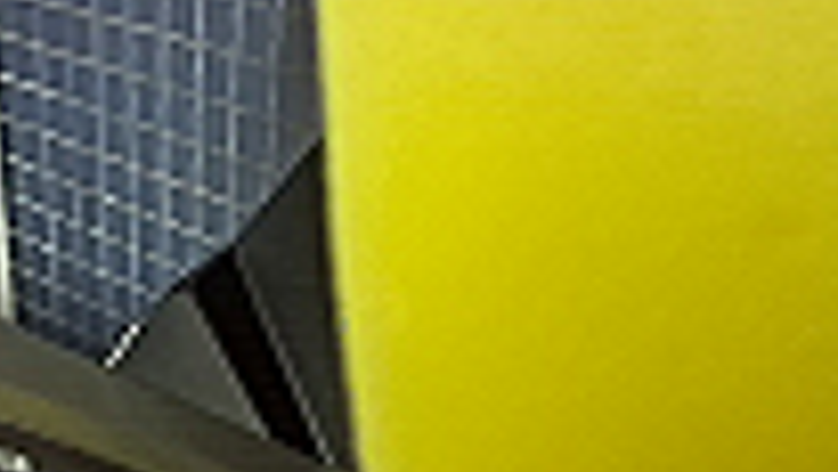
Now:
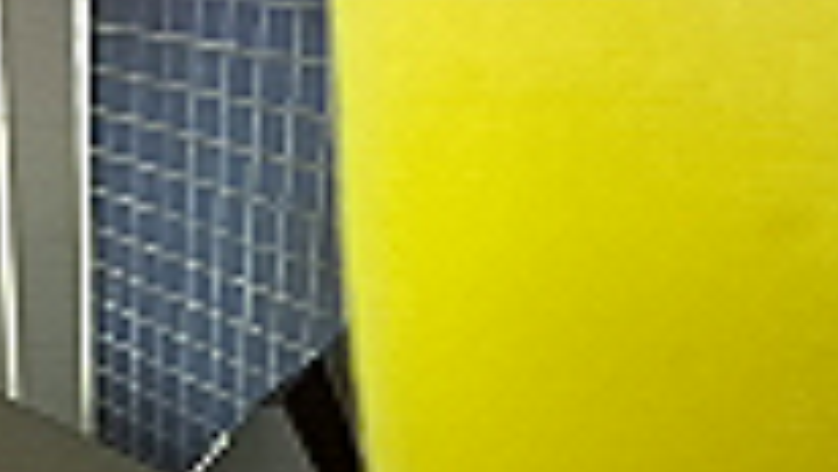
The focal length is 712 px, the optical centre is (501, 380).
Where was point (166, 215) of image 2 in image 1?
[70, 102]
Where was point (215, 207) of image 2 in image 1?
[134, 98]
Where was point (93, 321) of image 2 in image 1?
[4, 215]
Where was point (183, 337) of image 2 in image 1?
[97, 232]
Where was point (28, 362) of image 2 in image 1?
out of view
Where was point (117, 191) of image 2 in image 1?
[23, 77]
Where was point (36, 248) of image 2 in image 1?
out of view
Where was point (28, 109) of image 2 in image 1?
out of view
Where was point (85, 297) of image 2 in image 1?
out of view
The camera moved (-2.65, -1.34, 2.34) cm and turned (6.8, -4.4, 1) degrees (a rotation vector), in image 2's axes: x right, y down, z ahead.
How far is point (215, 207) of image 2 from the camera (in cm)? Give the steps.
Match in image 1: (134, 98)
Lens distortion: small
With the camera's turn undone = (134, 98) rotated by (-6.8, 4.4, -1) degrees = (209, 205)
Disparity in x = 209 − 215 = -6 px, too small to triangulate
Depth ≈ 87.5 cm
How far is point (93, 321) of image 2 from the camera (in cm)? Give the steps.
Match in image 1: (4, 215)
Lens distortion: small
With the camera's turn undone = (4, 215) rotated by (-6.8, 4.4, -1) degrees = (88, 315)
Disparity in y = 315 − 321 = -6 px, too small to triangulate
Depth ≈ 106.0 cm
